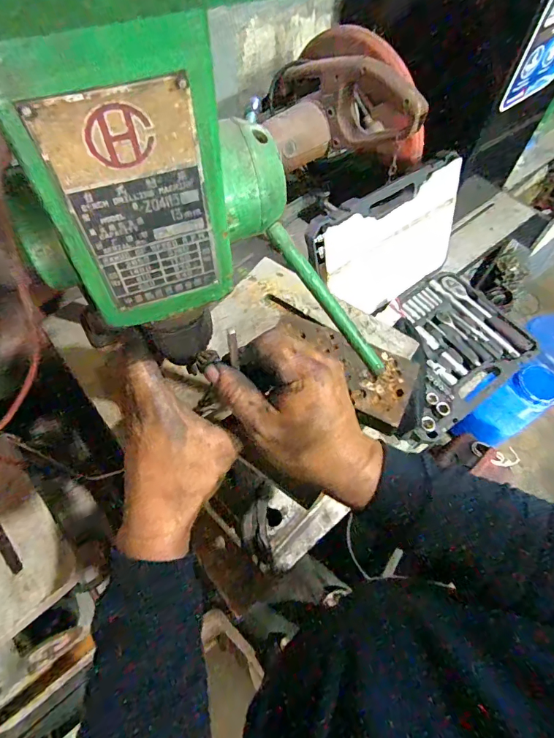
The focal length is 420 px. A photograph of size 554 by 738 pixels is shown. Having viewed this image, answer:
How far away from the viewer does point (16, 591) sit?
0.54m

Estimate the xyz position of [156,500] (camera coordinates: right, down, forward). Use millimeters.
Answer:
(-86, 94, 301)

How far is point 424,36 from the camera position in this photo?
3.064 feet

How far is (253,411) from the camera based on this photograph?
29.6 cm

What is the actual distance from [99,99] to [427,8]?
109.2 cm

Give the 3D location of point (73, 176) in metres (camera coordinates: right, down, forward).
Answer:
(-0.082, -0.077, 0.164)

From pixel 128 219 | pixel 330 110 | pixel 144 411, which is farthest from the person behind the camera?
pixel 330 110

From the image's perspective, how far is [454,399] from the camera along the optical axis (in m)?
0.84

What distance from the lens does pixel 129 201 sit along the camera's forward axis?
18.1cm

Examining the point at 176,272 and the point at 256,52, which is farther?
the point at 256,52

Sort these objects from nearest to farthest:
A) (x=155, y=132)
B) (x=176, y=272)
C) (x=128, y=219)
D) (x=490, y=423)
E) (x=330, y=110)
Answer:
(x=155, y=132)
(x=128, y=219)
(x=176, y=272)
(x=330, y=110)
(x=490, y=423)

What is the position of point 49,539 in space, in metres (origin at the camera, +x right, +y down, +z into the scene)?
(-0.311, 0.232, 0.572)

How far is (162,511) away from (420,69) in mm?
1157

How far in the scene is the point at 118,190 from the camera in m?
0.18

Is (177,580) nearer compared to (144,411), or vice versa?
(144,411)

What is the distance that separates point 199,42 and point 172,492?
264mm

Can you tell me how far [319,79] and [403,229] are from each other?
331 mm

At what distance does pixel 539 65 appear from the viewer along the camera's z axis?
787 millimetres

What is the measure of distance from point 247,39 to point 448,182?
527 mm

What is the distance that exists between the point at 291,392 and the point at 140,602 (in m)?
0.71

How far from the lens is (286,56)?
95.0 cm

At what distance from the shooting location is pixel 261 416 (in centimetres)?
29.4
